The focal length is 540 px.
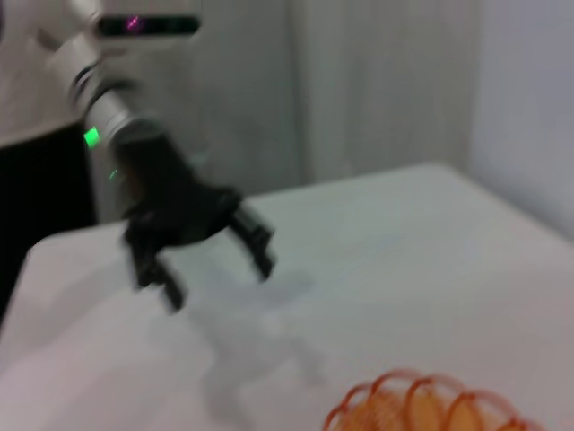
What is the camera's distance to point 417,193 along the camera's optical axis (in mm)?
761

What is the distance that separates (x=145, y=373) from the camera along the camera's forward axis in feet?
1.55

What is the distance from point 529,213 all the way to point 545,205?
1.25 inches

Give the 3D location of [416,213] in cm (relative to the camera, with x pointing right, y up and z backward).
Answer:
(16.1, 0.5, -70.8)

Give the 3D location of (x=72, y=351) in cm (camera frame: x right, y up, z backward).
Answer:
(-20.4, -12.4, -50.6)

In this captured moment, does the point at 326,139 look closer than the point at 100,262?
No

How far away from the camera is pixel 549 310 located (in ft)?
1.69

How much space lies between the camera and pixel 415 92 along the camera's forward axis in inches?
38.57

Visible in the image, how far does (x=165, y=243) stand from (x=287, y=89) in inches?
61.43

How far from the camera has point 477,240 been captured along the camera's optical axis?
0.64 m

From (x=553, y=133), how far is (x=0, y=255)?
1027 millimetres

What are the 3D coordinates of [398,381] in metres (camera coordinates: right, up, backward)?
(0.083, -0.129, -0.429)

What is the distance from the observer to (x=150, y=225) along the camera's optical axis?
0.38 metres

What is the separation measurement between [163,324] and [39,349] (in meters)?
0.11

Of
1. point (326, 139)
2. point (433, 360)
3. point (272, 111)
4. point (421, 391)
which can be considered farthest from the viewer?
point (272, 111)

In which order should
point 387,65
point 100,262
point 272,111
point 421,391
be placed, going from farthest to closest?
point 272,111, point 387,65, point 100,262, point 421,391

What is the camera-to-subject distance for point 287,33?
1801 millimetres

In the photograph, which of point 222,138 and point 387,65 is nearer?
point 387,65

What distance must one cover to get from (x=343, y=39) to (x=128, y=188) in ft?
3.36

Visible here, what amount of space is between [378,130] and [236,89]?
0.80 meters

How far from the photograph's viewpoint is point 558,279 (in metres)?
0.56

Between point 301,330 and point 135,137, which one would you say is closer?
point 135,137

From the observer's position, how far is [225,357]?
484mm
